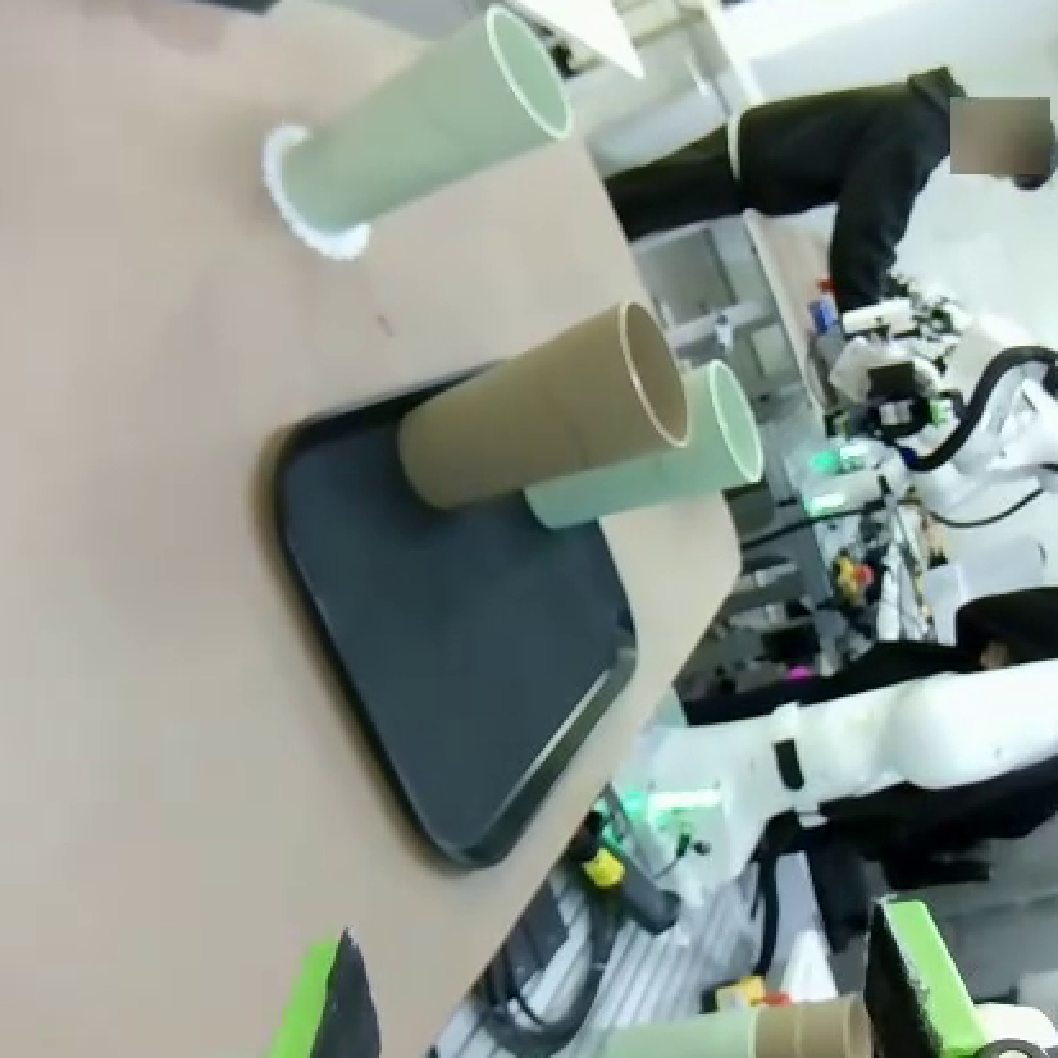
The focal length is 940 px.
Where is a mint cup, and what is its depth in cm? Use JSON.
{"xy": [480, 98], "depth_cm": 43.6}
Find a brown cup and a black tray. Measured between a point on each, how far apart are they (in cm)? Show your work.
Brown cup: pixel (595, 398), depth ~ 47.5 cm
Black tray: pixel (475, 623), depth ~ 57.4 cm
Difference across the image ~ 13.7 cm
Depth difference = 57.4 - 47.5 = 9.9 cm
Straight-line distance = sqrt(difference across the image**2 + depth difference**2) = sqrt(13.7**2 + 9.9**2) = 16.9 cm
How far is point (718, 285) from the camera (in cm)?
415.4
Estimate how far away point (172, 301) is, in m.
0.410
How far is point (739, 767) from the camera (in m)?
0.997
